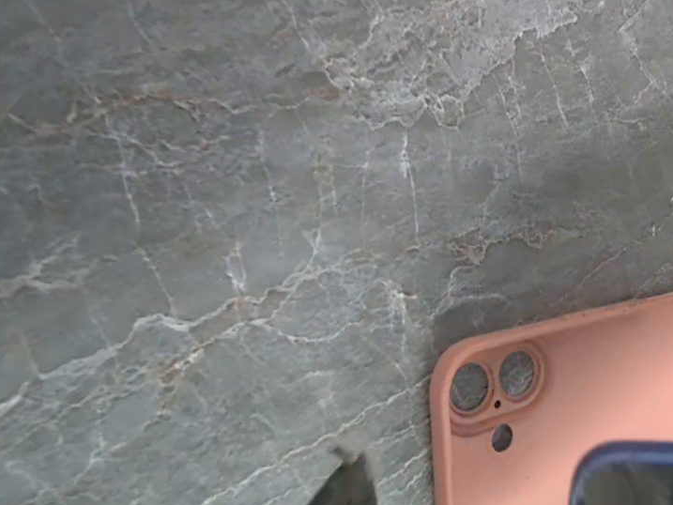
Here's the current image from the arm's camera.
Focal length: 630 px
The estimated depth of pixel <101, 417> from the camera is 7.3 in.
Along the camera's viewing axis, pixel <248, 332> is 7.6 in out.
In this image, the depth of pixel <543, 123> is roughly 8.4 in.
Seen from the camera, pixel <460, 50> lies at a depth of 8.1 in.
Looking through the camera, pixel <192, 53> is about 7.3 in away.
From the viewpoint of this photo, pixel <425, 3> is 7.9 in away.
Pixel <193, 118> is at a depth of 7.4 in.
